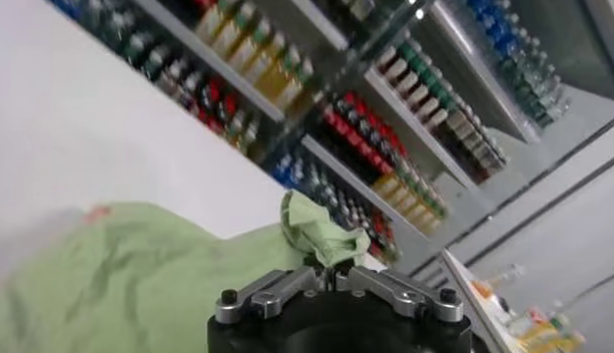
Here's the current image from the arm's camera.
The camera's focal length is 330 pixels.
Checking: how far is the surface at 118,21 from my camera right now?
Roughly 1.10 m.

Given 0.7 m, is the surface at 373,154 nearer the camera than that? (Y/N)
N.

How far from the surface at 555,200 is the surface at 118,21?
Roughly 2.82 m.

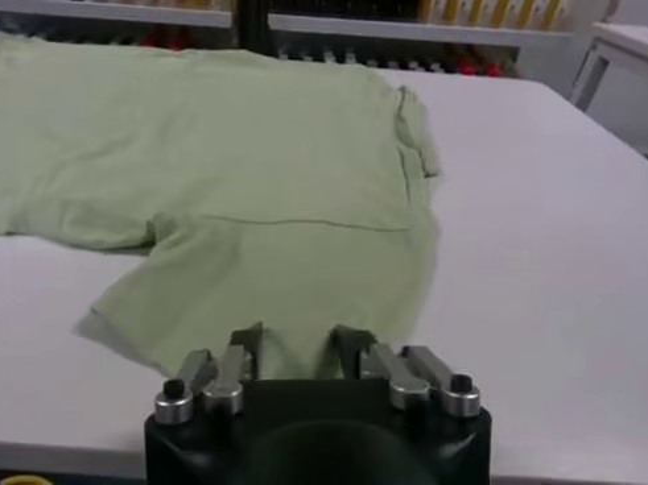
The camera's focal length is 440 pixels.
Checking: how far is the surface at 499,144 from my camera right now?
Roughly 0.42 m.

Given 0.1 m, is the surface at 54,356 nearer the camera than that? (Y/N)
N.

How far from the surface at 635,281 is the surface at 647,414?
Roughly 0.10 m.

